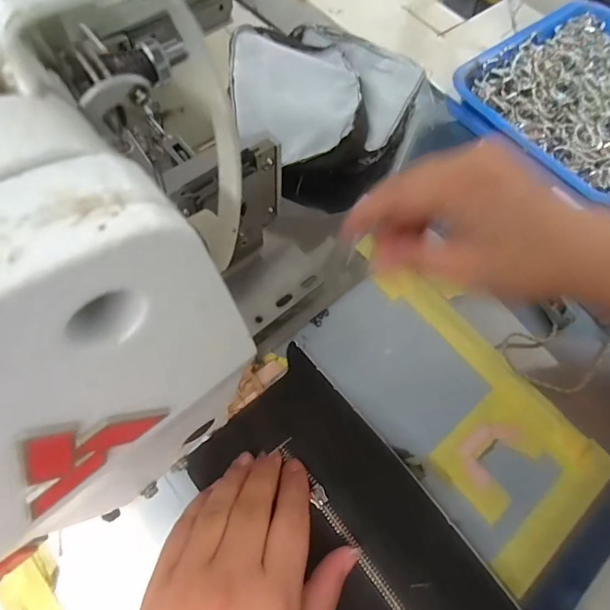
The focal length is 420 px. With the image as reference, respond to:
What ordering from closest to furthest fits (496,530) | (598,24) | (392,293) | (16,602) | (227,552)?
(227,552)
(16,602)
(496,530)
(392,293)
(598,24)

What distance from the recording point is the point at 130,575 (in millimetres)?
271

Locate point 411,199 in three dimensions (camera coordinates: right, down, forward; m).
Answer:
(0.059, -0.058, 0.234)

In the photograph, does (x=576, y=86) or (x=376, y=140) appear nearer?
(x=376, y=140)

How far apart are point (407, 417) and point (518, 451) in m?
0.085

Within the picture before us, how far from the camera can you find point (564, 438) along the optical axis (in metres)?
0.312

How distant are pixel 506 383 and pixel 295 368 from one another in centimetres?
16.3

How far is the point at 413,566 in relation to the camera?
0.268 m

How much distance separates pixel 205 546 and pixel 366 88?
379mm

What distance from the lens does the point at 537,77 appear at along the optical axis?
0.465m

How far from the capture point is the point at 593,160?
42.7 cm

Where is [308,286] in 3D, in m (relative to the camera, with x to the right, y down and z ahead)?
(0.002, -0.014, 0.333)

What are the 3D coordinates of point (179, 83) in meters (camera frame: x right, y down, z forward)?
(-0.127, -0.225, 0.427)

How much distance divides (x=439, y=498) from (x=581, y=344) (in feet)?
0.622

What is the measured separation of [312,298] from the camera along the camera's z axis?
343 mm

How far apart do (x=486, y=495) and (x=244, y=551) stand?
175 mm

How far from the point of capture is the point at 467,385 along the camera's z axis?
327mm

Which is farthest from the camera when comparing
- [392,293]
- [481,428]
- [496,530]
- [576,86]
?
[576,86]

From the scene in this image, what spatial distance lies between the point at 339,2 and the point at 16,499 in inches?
25.78

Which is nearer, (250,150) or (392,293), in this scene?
(250,150)

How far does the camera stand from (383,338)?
333 millimetres

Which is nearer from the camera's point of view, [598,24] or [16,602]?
[16,602]

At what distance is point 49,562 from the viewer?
0.259m
